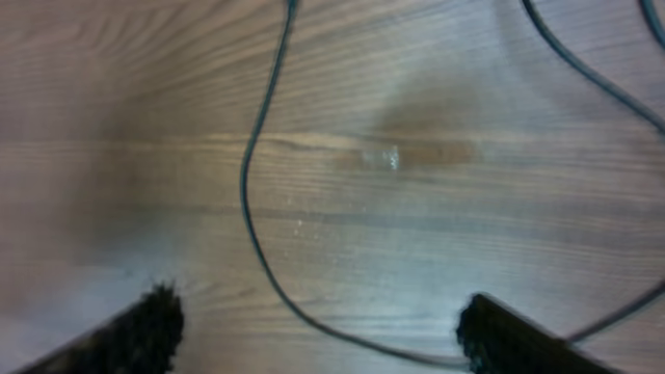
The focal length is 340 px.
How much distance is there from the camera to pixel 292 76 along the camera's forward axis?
11.31 inches

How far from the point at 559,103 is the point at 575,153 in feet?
0.121

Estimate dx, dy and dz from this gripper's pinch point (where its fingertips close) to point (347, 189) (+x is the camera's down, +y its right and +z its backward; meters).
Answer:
(-0.031, 0.016, -0.202)

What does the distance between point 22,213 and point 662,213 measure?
0.691m

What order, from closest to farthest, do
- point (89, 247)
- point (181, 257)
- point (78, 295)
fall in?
point (181, 257), point (89, 247), point (78, 295)

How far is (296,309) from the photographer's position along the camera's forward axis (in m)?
0.348

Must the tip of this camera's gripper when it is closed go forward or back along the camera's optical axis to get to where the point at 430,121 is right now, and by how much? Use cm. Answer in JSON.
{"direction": "forward", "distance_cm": 16.5}

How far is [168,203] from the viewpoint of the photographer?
1.209 ft

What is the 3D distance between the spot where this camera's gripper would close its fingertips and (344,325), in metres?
0.261

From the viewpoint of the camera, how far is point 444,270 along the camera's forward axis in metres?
0.286

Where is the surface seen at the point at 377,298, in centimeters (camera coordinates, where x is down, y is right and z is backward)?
(10.5, 4.5, -31.4)

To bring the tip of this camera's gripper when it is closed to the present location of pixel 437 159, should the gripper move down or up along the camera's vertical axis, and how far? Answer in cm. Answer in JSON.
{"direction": "up", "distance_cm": 5.5}

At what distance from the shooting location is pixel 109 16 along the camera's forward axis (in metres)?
0.333

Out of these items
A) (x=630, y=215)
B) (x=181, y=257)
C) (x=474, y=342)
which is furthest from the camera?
(x=181, y=257)

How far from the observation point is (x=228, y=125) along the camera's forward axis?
320 mm

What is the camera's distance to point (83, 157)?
1.294 ft

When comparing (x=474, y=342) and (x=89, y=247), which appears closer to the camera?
(x=474, y=342)

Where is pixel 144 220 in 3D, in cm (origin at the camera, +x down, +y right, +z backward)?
(4.1, -21.3, -38.7)

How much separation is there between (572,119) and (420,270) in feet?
0.529

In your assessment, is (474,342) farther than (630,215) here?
No

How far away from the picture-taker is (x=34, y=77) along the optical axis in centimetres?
38.8

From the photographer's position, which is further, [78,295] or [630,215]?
[78,295]

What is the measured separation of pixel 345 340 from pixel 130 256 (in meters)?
0.279

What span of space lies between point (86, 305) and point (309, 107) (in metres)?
0.436

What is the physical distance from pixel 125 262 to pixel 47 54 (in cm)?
25.4

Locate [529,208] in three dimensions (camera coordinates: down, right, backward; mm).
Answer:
(17, 151, -252)

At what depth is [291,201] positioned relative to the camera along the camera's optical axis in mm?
318
